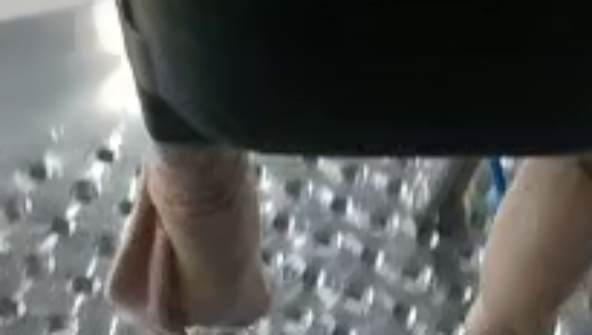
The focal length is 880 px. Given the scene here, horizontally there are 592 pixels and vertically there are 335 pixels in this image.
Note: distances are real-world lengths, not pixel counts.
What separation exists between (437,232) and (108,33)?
12.5cm

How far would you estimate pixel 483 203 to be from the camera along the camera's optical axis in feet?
0.910

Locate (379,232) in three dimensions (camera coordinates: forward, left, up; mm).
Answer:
(264, -25, -20)

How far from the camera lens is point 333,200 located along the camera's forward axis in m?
0.268

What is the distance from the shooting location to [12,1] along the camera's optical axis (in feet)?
0.968

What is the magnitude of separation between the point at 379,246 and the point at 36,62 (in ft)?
0.398

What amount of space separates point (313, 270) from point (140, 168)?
0.060 meters

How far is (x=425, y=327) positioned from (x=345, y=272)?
0.028m

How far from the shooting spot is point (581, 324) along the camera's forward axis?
257 millimetres

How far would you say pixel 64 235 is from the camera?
245 mm

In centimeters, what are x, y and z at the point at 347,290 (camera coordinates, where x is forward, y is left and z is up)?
(25.0, -1.5, -3.5)

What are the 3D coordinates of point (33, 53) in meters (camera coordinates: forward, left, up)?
(0.283, 0.082, 0.035)

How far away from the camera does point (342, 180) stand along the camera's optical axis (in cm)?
27.3

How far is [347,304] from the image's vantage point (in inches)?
9.72

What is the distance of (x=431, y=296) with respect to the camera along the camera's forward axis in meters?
0.254

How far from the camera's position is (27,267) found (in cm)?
23.8
